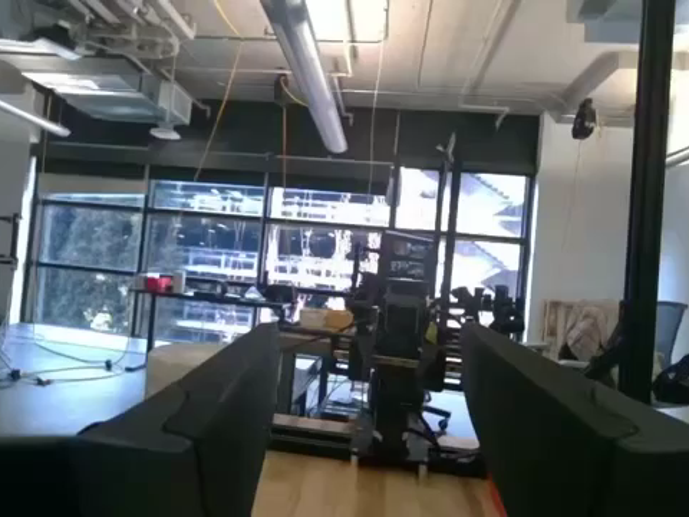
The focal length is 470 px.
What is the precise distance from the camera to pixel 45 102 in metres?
4.986

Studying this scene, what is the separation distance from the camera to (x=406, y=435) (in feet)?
2.470

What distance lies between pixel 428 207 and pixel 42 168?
445.2 cm

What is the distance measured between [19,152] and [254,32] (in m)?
3.108

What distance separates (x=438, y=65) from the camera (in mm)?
4077

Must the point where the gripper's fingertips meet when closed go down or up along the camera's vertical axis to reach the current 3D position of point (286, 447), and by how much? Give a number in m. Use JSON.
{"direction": "down", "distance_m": 0.292}

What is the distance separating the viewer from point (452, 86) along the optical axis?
4.389 m

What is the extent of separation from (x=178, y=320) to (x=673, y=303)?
13.949ft

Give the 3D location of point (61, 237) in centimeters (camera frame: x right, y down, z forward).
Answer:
(-321.6, -23.6, 517.3)

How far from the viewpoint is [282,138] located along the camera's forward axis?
4.979 m

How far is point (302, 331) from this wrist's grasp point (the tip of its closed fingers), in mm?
2160

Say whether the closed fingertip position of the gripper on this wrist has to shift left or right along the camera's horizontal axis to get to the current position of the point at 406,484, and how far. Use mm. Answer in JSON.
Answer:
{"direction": "right", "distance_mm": 84}

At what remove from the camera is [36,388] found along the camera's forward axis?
358.2cm

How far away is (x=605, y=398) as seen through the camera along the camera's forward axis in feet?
0.229

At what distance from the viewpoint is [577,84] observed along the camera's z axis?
13.459 feet

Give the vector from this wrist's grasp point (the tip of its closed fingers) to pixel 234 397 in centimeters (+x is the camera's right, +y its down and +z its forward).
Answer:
(-2.4, 0.1, -4.0)

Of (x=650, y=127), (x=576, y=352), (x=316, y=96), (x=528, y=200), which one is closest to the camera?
(x=650, y=127)

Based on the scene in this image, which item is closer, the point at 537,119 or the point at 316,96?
the point at 316,96

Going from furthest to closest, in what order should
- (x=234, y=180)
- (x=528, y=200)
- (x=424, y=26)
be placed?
(x=234, y=180) → (x=528, y=200) → (x=424, y=26)

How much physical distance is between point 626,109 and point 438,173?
1743mm

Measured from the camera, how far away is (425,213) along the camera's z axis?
15.248ft

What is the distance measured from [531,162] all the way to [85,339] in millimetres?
4954

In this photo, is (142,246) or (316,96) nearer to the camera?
(316,96)

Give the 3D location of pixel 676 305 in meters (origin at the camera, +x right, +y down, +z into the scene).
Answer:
(2.338, 0.328, 3.283)

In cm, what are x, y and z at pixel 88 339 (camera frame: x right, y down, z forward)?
(-273.7, 86.7, 487.3)

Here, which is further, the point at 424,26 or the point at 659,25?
the point at 424,26

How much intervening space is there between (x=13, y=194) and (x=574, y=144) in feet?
19.048
